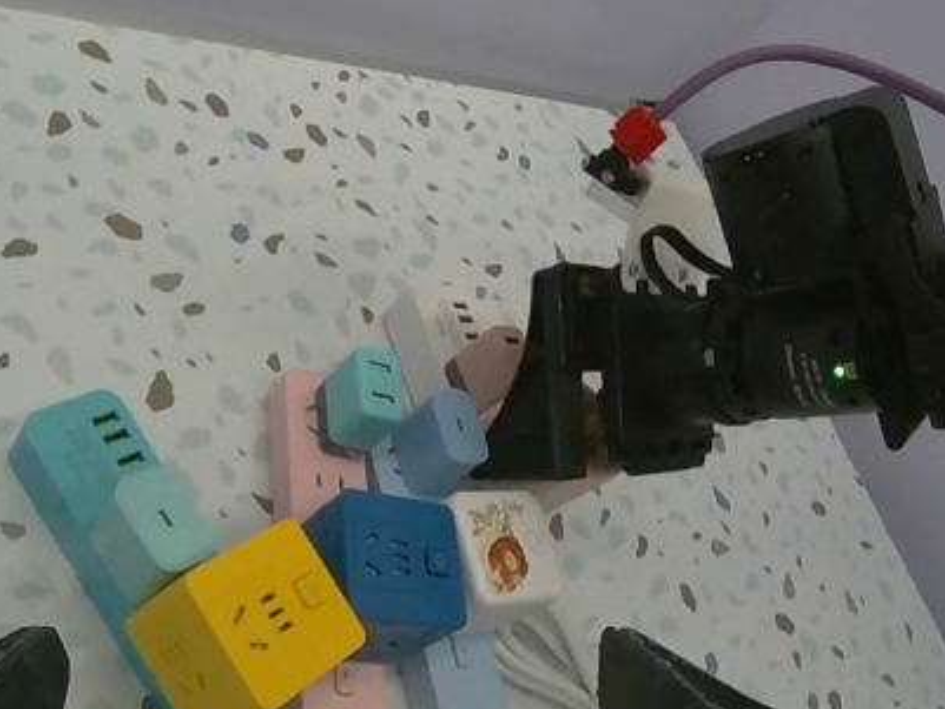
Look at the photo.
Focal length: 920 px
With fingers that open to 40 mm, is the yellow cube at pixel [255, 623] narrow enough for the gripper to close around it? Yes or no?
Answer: No
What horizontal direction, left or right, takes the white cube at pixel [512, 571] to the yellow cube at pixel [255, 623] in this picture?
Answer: Left
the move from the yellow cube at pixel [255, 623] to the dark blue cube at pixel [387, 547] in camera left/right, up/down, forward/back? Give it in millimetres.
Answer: 49 mm right, 25 mm up and 52 mm forward
